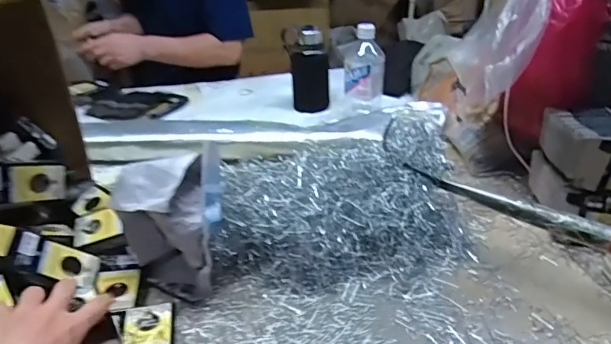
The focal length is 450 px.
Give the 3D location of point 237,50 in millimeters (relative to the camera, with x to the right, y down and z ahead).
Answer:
(-179, -319, 1185)

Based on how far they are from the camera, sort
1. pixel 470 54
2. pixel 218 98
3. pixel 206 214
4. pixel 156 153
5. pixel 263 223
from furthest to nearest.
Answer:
pixel 218 98
pixel 156 153
pixel 470 54
pixel 263 223
pixel 206 214

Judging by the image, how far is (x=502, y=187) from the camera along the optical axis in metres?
0.70

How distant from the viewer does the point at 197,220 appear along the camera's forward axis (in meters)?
0.47

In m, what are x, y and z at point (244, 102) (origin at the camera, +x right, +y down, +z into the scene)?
(-0.140, -0.160, 1.040)

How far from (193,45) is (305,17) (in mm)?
1381

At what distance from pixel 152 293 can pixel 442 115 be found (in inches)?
22.78

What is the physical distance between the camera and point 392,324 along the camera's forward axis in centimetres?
48.0

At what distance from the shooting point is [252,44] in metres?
2.37

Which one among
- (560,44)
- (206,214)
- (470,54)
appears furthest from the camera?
(470,54)

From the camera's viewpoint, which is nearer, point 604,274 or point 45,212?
point 604,274

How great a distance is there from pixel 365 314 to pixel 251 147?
0.37 meters

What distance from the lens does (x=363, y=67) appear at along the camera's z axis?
33.22 inches

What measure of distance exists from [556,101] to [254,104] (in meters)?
0.59

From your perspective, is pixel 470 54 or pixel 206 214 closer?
pixel 206 214

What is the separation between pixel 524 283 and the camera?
20.78 inches

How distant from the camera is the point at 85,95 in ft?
3.37

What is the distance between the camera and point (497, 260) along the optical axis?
0.56 m

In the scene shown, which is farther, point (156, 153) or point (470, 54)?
point (156, 153)

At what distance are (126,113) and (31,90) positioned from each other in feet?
1.12

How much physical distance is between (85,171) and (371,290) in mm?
464

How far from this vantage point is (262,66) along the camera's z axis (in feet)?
8.02

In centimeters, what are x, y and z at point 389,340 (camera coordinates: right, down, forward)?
(8.6, 17.3, 46.2)
